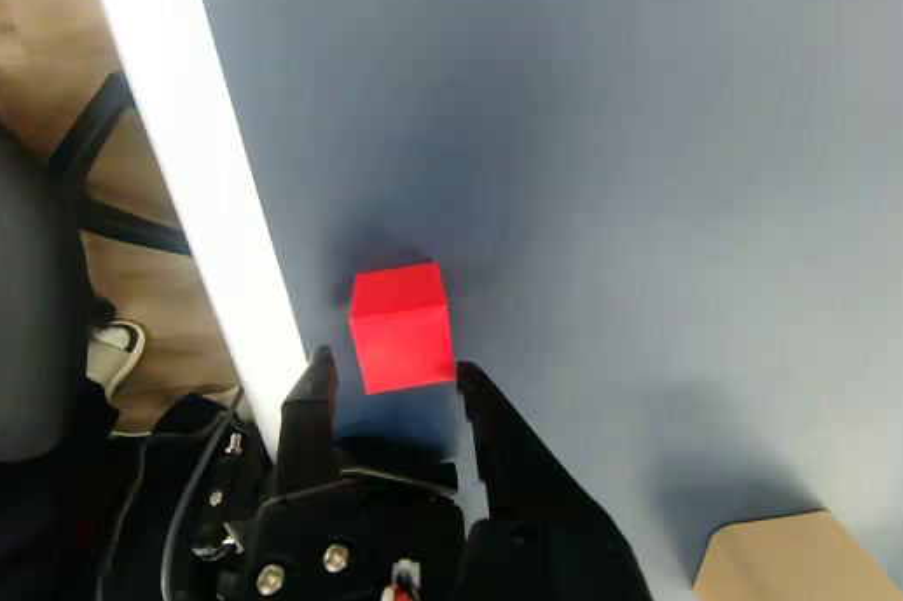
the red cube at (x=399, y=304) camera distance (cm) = 12.6
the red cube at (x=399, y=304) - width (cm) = 2.8
